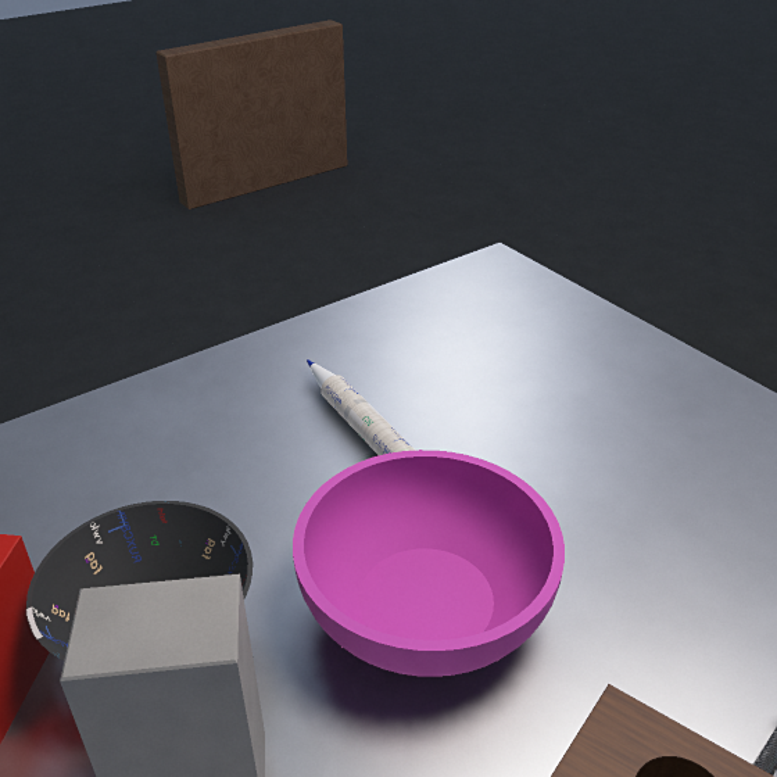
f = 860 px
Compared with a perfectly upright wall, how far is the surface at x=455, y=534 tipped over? 51°
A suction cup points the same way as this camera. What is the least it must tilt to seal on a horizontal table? 54°
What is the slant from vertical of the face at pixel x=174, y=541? 33°
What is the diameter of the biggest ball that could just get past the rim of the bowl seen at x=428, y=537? 4.3 inches
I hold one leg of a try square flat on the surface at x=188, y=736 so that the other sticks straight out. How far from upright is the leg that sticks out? 90°
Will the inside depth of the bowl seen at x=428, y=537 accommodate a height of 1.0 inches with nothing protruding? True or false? true
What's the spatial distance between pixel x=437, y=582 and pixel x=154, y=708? 6.7 inches
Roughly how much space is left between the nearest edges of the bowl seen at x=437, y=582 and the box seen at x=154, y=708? 1.4 inches
